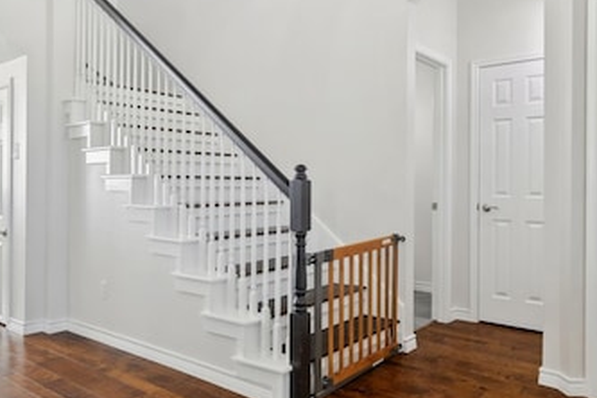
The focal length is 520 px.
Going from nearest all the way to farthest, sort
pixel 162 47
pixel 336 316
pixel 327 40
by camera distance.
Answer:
1. pixel 336 316
2. pixel 327 40
3. pixel 162 47

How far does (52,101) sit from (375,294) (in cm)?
287

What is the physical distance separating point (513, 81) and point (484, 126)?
42 cm

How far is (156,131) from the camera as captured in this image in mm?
3768

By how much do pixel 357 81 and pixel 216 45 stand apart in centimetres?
158

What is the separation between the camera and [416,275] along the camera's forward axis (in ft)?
18.7

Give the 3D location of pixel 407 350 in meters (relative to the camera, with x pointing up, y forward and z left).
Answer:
(-1.04, 3.59, -0.76)

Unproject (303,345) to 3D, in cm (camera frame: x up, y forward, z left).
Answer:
(-74, 267, -3)

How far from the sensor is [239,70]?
448 centimetres

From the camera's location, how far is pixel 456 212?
14.5ft

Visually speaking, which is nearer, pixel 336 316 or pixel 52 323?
pixel 336 316

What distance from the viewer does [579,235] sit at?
9.20ft

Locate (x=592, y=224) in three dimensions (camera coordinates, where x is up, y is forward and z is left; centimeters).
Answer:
(-14, 274, -158)

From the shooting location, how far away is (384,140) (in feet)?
11.8

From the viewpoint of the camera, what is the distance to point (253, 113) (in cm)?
437

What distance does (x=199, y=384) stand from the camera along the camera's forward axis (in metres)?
3.06

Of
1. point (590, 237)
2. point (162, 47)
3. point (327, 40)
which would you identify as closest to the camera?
point (590, 237)

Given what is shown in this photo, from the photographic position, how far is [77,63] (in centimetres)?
417

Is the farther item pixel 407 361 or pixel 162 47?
pixel 162 47

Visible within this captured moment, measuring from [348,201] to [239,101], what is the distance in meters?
1.39

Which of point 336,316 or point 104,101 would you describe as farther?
point 104,101

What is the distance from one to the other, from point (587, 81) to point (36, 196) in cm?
386

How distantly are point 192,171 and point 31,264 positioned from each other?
172 centimetres
